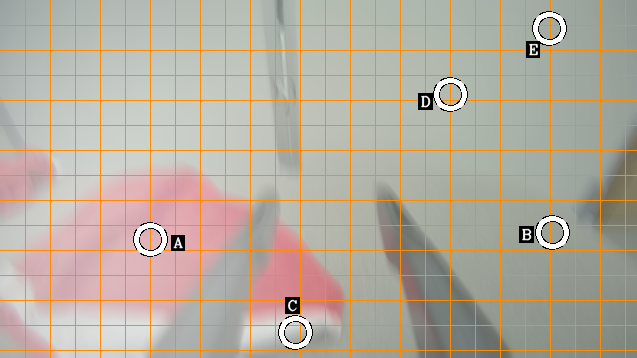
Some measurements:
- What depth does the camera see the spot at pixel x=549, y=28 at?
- 22.7 in.
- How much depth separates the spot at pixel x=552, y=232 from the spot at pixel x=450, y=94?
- 13.7 in.
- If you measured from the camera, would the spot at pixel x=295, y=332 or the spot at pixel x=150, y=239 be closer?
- The spot at pixel x=295, y=332.
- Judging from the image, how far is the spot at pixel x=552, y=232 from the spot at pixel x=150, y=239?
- 18.9 in.
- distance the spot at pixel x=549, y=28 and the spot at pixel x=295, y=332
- 33.8 in.
